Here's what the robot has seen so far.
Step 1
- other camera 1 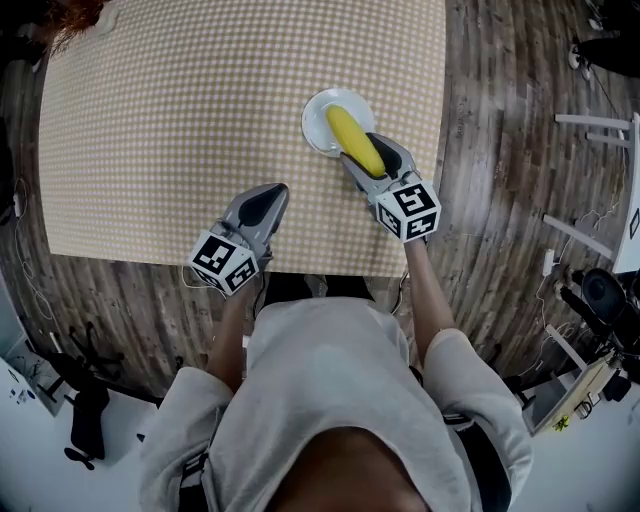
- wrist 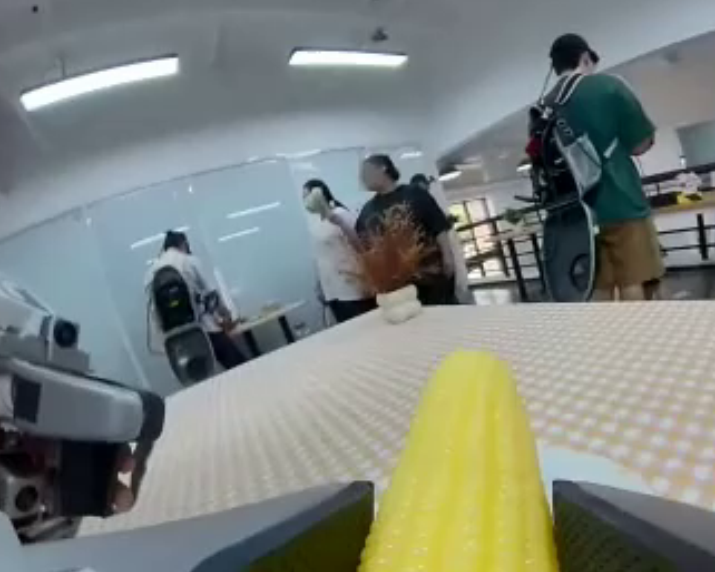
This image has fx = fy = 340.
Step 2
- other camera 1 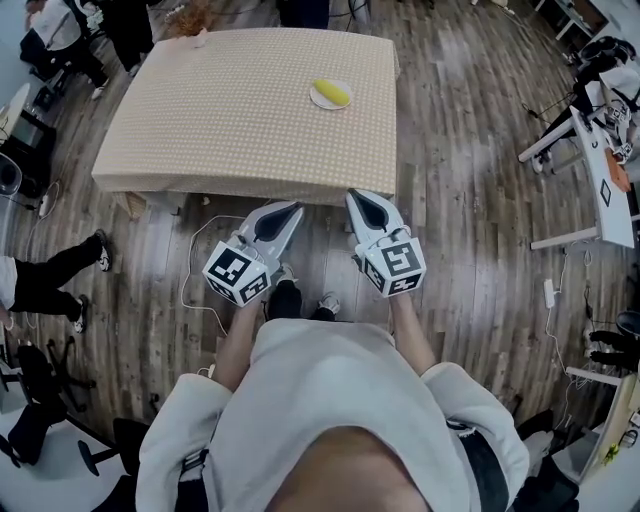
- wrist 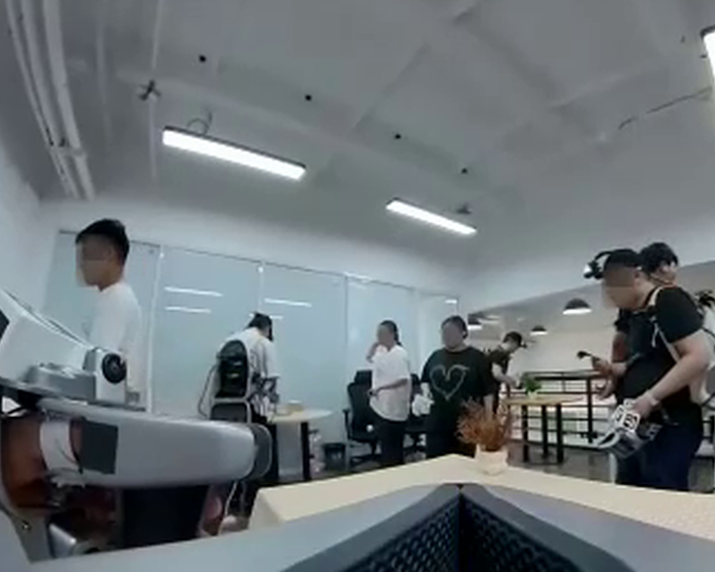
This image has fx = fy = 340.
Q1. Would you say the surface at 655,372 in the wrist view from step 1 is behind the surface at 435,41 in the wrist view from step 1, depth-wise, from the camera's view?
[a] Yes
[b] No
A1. [b] No

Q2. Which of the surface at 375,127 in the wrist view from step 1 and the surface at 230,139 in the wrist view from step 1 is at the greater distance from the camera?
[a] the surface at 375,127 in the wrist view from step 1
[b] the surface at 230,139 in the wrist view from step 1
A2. [a] the surface at 375,127 in the wrist view from step 1

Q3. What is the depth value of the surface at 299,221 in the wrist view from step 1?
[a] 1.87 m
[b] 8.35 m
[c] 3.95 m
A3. [c] 3.95 m

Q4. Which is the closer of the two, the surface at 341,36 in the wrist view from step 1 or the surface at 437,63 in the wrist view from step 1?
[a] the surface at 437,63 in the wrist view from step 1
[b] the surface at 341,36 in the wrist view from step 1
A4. [b] the surface at 341,36 in the wrist view from step 1

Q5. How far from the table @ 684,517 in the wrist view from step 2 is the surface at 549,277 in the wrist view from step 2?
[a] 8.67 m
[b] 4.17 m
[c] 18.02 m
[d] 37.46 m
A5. [b] 4.17 m

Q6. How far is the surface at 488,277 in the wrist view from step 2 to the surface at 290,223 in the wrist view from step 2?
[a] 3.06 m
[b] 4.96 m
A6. [a] 3.06 m

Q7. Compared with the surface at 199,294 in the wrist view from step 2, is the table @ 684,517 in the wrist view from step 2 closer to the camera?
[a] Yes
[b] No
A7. [a] Yes

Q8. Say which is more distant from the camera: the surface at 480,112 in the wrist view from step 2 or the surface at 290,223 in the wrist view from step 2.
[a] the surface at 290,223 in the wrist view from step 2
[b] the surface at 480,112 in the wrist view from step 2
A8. [a] the surface at 290,223 in the wrist view from step 2

